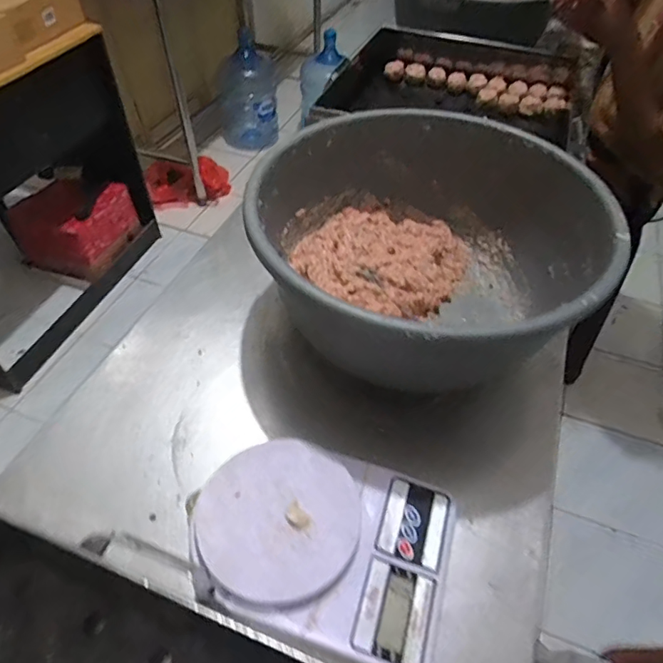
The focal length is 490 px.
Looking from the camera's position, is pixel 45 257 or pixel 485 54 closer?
pixel 485 54

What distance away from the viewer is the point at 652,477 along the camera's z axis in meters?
1.383

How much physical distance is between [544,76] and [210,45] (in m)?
1.546

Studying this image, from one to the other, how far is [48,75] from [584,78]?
4.336ft

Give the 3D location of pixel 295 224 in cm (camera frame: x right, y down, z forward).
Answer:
(-4.5, -13.3, 60.8)

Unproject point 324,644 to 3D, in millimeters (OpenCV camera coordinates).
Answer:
(-6, 232, 364)

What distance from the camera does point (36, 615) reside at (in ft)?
1.247

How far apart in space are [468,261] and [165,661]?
549 mm

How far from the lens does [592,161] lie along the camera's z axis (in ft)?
3.548

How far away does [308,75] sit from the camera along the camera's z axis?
2049 mm

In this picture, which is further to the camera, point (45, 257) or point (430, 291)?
point (45, 257)

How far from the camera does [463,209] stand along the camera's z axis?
66.6cm

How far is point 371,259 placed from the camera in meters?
0.601

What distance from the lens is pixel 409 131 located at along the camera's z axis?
63.2 centimetres

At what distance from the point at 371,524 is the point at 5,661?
0.290 metres

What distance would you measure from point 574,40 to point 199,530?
114.7 cm

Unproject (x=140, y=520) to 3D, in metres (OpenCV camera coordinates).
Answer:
(-0.172, 0.171, 0.442)

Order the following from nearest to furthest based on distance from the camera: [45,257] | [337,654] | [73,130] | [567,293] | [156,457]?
[337,654] < [156,457] < [567,293] < [73,130] < [45,257]

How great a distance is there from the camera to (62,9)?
125.5 centimetres

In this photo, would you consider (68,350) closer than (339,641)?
No

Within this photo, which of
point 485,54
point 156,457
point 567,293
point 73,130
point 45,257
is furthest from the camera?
point 45,257

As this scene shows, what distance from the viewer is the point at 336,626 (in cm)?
37.1

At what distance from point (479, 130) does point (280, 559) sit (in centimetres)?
52.6
